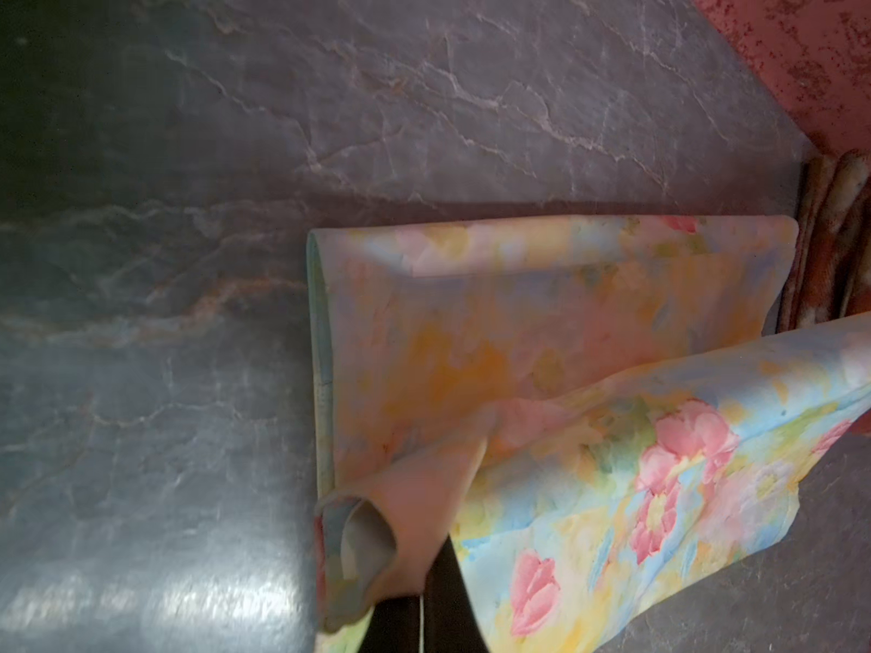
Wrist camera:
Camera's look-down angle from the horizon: 63 deg
